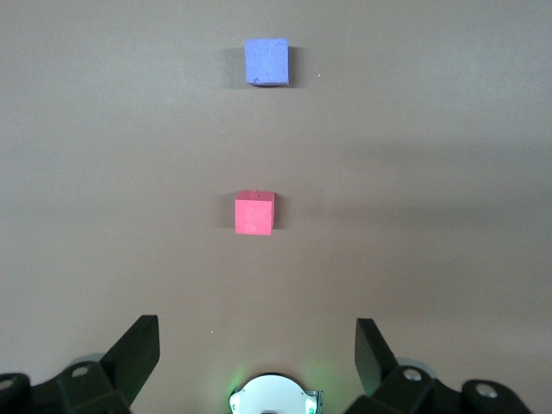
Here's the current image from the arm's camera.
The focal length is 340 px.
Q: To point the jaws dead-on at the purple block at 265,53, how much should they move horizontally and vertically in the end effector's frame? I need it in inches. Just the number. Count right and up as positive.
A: [-0.4, 10.1]
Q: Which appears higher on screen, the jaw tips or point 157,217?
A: point 157,217
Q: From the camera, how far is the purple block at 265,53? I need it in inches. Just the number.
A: 18.6
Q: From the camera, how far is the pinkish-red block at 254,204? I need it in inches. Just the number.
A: 21.3
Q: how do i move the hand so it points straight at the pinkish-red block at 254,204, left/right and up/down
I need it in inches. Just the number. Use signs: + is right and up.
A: [-1.2, 1.5]
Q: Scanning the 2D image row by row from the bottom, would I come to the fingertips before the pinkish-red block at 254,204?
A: yes
